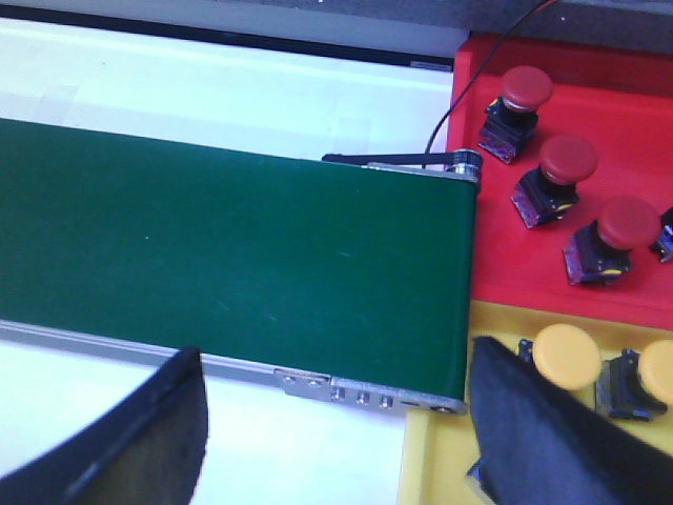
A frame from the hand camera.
Query: How far is the yellow button located at 566,355 beyond where the jaws currently end, along the gripper axis? Use a full sentence.
Result: Along the gripper's pointing direction, the yellow button located at 566,355 lies ahead of the fingertips by 6.3 inches.
Query: Is the yellow button located at 566,355 on the gripper's right or left side? Use a full sentence.
Result: From the hand's current position, the yellow button located at 566,355 is to the right.
Query: Is the fingertip distance to the small green board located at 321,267 shorter than 20 inches?
Result: yes
Query: Is the yellow tray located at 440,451 inside 20 inches of the manipulator's finger tips?
Result: yes
